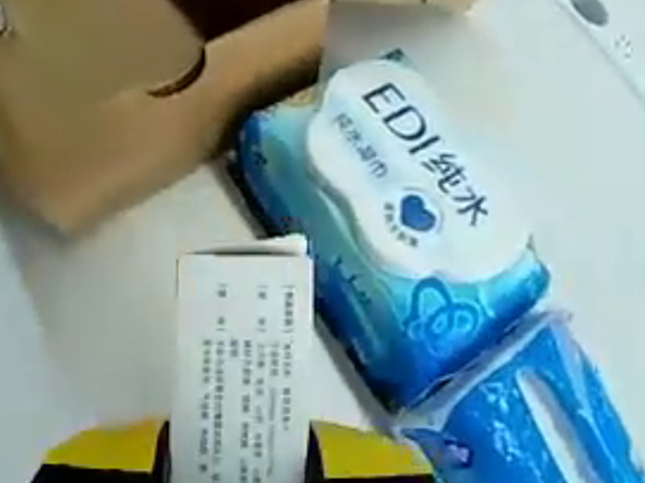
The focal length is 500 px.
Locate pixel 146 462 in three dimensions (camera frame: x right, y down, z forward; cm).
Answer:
(-3.0, 4.1, 8.1)

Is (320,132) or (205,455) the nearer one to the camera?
(205,455)

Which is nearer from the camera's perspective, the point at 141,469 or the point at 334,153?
the point at 141,469

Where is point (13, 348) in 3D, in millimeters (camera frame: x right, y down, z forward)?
(-149, 57, 211)

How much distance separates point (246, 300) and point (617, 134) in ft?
1.066

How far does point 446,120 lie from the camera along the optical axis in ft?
0.692

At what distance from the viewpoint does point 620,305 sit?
0.269 metres

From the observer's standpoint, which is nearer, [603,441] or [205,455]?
[205,455]

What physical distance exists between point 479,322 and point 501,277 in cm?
2.0

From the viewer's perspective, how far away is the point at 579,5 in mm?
350

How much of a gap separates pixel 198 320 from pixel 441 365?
4.96 inches

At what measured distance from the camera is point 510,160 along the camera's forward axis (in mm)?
286

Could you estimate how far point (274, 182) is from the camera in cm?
21.5

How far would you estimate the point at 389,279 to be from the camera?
0.616 feet

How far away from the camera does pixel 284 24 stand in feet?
0.628

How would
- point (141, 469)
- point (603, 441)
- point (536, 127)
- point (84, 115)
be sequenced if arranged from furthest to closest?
point (536, 127)
point (603, 441)
point (84, 115)
point (141, 469)

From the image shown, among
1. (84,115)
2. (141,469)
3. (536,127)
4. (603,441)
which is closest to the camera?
(141,469)

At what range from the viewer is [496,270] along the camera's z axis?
0.619 ft

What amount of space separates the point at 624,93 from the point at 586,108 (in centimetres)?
5.1

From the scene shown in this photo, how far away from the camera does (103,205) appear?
22.2cm

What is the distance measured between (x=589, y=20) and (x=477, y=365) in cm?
31.4

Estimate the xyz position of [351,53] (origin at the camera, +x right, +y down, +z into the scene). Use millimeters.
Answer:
(20, -114, 294)

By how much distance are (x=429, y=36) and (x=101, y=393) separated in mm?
287
